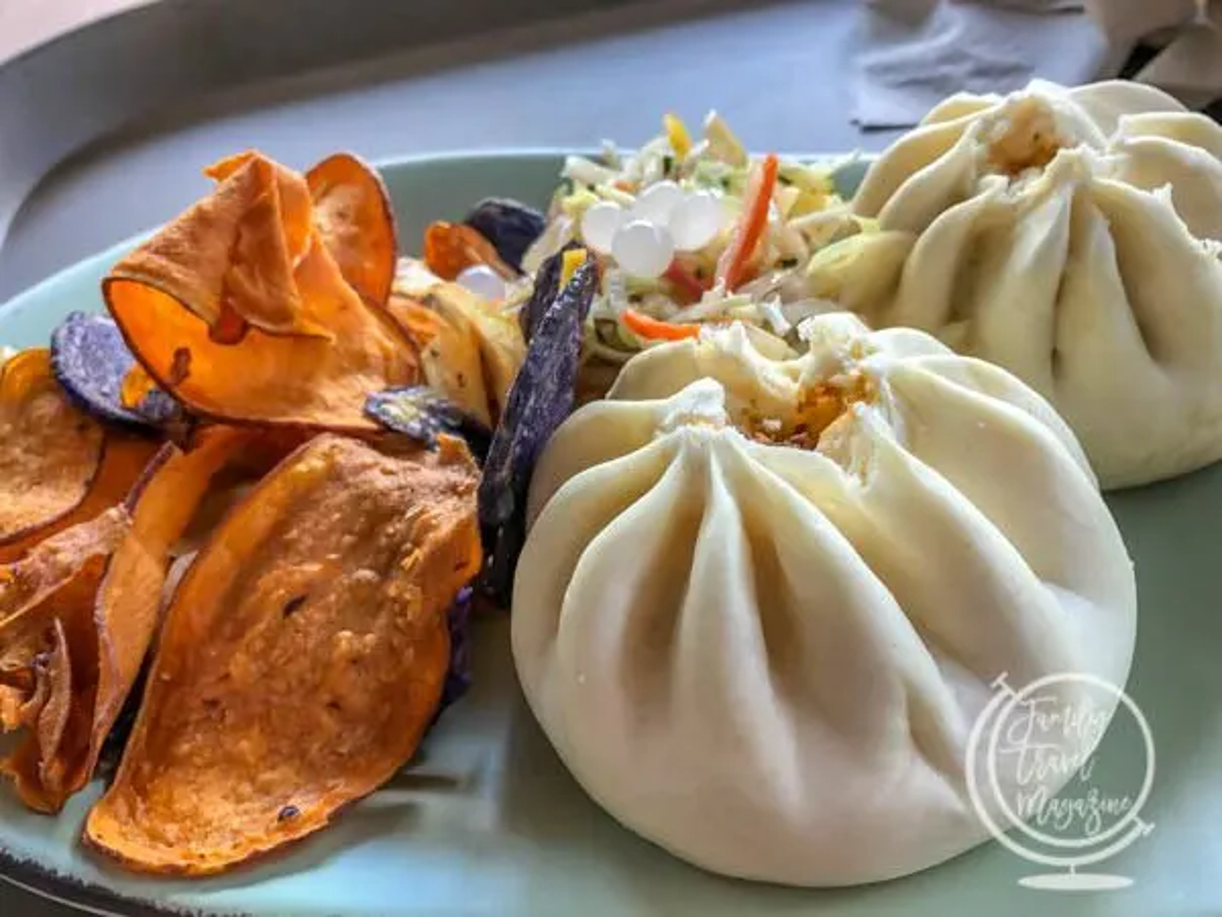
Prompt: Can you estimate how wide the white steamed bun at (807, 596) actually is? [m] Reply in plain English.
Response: About 0.088 meters.

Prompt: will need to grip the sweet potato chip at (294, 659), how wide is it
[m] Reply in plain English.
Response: roughly 0.044 meters

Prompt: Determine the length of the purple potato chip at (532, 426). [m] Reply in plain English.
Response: 0.055 meters end to end.

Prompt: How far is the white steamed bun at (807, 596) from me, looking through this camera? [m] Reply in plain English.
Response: Approximately 0.308 meters.

